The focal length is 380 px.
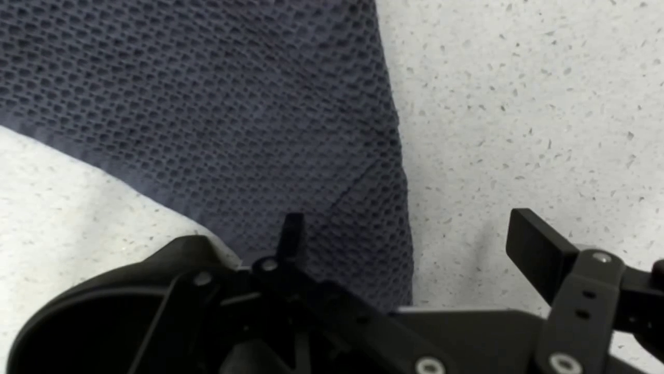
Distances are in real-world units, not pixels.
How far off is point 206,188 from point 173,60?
0.186 feet

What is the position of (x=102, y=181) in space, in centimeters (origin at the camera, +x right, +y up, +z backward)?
(-11.3, 0.1, -18.3)

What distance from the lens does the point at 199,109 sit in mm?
160

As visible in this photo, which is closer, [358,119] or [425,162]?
[358,119]

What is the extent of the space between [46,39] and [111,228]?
0.090 meters

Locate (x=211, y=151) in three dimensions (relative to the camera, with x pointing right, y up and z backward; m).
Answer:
(-0.055, 0.014, -0.167)

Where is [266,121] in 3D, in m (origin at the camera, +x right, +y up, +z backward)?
(-0.028, 0.025, -0.153)

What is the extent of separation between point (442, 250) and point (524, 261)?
0.184ft

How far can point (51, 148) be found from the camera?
0.177 metres

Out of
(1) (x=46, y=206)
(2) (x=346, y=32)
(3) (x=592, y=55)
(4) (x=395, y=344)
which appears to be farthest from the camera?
(1) (x=46, y=206)

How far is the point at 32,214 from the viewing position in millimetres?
190

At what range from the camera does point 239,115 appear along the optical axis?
0.155 metres

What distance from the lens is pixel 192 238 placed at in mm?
190

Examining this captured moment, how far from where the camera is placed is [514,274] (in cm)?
20.4

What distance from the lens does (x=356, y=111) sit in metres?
0.146

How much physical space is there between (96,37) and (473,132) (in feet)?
0.538

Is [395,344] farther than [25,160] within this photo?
No

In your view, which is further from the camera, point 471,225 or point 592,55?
point 471,225

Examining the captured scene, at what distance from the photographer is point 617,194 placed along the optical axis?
0.185 meters

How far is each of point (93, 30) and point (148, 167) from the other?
0.059 meters

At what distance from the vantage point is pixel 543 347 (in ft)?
0.241

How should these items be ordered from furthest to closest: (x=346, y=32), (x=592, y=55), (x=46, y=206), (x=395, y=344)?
1. (x=46, y=206)
2. (x=592, y=55)
3. (x=346, y=32)
4. (x=395, y=344)

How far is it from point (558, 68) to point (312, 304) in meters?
0.146
